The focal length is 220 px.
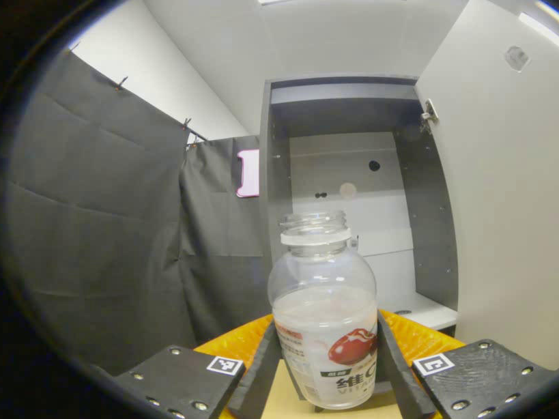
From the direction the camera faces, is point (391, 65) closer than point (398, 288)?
No

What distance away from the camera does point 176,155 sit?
120.2cm

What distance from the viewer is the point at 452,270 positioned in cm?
32.7

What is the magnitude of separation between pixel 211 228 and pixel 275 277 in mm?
1030

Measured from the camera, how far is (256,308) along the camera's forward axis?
3.061 feet

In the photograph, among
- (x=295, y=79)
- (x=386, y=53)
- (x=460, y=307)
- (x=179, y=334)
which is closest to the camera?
(x=460, y=307)

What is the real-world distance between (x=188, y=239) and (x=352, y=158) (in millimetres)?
912

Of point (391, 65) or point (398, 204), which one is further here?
point (391, 65)

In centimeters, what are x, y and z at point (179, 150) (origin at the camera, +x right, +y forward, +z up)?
(-64.8, 123.7, 40.0)

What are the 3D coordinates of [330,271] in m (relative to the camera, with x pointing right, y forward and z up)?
(0.025, 0.104, -0.036)

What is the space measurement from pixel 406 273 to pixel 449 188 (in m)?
0.376

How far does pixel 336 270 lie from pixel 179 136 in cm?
145.3

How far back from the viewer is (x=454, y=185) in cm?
29.8

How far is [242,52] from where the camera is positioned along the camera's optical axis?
1.662 metres

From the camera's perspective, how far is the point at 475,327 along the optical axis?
20.6 centimetres

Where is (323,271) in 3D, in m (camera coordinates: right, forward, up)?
(0.021, 0.105, -0.036)

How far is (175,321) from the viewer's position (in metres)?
0.828

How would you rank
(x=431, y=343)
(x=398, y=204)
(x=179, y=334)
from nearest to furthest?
(x=431, y=343)
(x=398, y=204)
(x=179, y=334)

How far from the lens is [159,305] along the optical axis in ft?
2.630

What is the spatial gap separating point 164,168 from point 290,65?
5.802 feet

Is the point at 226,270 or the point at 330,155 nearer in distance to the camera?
the point at 330,155

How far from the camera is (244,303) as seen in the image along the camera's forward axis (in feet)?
3.117

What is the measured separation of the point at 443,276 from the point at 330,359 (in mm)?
446
